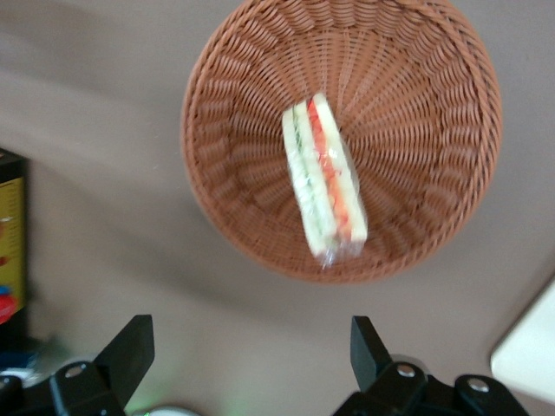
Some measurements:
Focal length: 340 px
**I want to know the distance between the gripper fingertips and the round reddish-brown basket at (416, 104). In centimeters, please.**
27.0

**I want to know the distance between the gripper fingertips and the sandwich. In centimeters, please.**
15.6

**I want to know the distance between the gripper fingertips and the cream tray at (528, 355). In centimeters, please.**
43.8

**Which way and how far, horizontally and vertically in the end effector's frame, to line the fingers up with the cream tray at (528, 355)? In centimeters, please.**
right by 32.9 / down by 17.1

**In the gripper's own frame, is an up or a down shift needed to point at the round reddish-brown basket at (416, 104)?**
up

